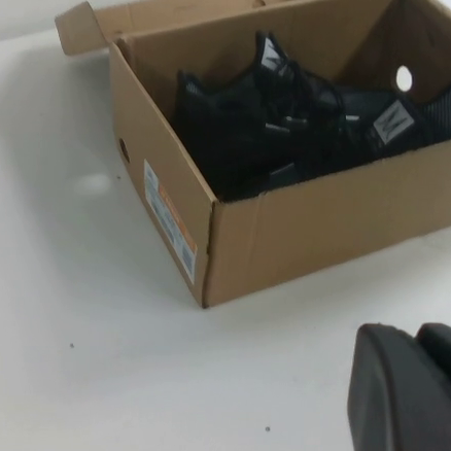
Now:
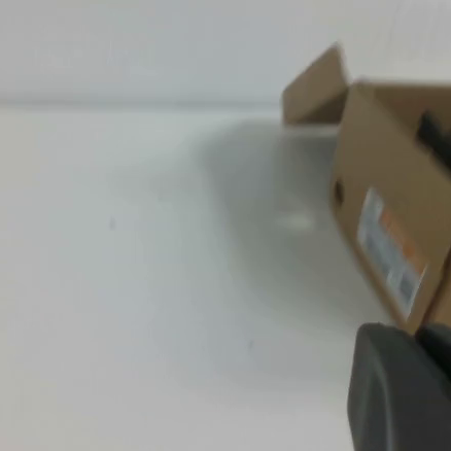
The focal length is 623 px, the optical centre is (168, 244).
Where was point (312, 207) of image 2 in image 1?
[105, 159]
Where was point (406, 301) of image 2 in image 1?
[189, 270]
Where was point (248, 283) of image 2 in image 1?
[56, 270]
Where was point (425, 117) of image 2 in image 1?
[180, 76]
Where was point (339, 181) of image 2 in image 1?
[121, 140]
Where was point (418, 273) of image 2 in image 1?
[192, 251]
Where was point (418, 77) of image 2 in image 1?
out of view
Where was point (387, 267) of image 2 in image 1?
[171, 234]
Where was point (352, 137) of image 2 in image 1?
[122, 104]
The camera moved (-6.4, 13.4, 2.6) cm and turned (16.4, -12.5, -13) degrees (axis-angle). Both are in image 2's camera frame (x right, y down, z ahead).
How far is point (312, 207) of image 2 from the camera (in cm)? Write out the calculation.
In image 1: (105, 159)
Lens distortion: small
Without the rotation = (105, 159) rotated by (-16.4, 12.5, 13) degrees = (242, 341)
Parallax in y = 341 - 207 = 134 px
Pixels from centre = 341 - 244 = 97 px
Depth = (focal length * move down - pixels from centre * move ahead) / parallax = (623 * 13.4 - 97 * 2.6) / 134 = (8348.2 - 252.2) / 134 = 8096 / 134 = 60.4 cm
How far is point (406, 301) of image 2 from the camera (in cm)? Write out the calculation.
In image 1: (189, 270)
Lens distortion: small
Without the rotation = (189, 270) rotated by (-16.4, 12.5, 13) degrees = (305, 480)
Parallax in y = 480 - 301 = 179 px
Pixels from centre = 480 - 244 = 236 px
Depth = (focal length * move down - pixels from centre * move ahead) / parallax = (623 * 13.4 - 236 * 2.6) / 179 = (8348.2 - 613.6) / 179 = 7734.6 / 179 = 43.2 cm
